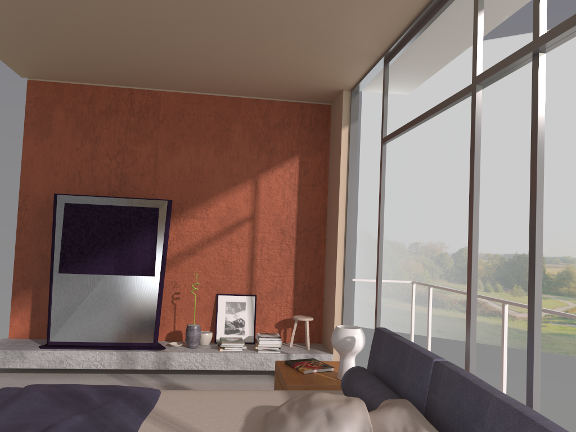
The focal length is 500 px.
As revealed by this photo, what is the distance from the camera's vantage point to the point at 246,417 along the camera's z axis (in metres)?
2.49

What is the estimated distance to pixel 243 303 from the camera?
578cm

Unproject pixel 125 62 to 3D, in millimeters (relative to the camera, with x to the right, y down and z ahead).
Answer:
(-1611, -1522, 4935)

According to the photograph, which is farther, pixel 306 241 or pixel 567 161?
pixel 567 161

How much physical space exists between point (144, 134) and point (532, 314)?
4664mm

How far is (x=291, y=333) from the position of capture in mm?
5875

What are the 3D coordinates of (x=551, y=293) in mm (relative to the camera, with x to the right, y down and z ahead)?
(10151, 3001, 19215)

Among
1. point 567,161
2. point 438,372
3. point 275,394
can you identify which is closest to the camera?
point 438,372

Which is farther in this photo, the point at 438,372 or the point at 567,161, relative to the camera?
the point at 567,161

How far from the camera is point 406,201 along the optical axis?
22.5m

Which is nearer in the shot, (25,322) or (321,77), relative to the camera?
(321,77)

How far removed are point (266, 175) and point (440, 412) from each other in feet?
13.7

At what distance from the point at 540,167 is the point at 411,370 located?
1.12 m

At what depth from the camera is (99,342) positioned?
5.12m

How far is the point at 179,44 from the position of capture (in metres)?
4.43

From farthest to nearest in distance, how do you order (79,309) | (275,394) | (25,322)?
(25,322), (79,309), (275,394)

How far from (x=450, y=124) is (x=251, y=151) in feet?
58.2

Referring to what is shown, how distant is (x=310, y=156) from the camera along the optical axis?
6.01m

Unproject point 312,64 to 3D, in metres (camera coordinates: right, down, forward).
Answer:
(0.23, -1.45, 4.79)

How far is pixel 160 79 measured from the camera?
17.8 feet

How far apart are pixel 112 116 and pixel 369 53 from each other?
3.03m

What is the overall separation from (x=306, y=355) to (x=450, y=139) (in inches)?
722

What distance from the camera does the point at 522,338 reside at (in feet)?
64.4
